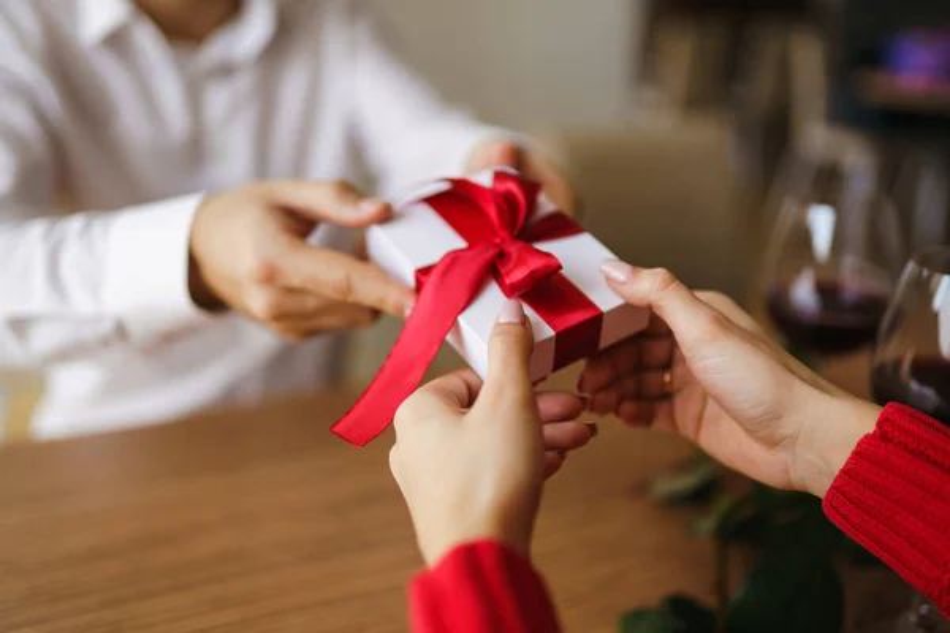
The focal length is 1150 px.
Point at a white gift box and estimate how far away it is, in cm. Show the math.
Location: (480, 317)
Opposite edges: (369, 231), (642, 329)
Apparent span = √((642 − 369)² + (329 − 231)²) = 290 px
Actual span ≈ 12.6 cm
Depth = focal length × actual span ÷ apparent span = 1150 × 12.6 ÷ 290 = 50.0 cm
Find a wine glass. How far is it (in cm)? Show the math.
Location: (832, 250)
Opposite edges: (822, 358), (839, 135)
Apparent span = √((839 − 822)² + (358 − 135)²) = 224 px
Actual span ≈ 12.3 cm
Depth = focal length × actual span ÷ apparent span = 1150 × 12.3 ÷ 224 = 63.1 cm
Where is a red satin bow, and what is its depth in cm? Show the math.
Location: (467, 280)
Opposite edges: (341, 435), (550, 214)
Apparent span = √((550 − 341)² + (435 − 214)²) = 304 px
Actual span ≈ 12.6 cm
Depth = focal length × actual span ÷ apparent span = 1150 × 12.6 ÷ 304 = 47.7 cm
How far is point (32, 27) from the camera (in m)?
0.668
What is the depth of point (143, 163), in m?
0.746
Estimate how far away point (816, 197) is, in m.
0.639
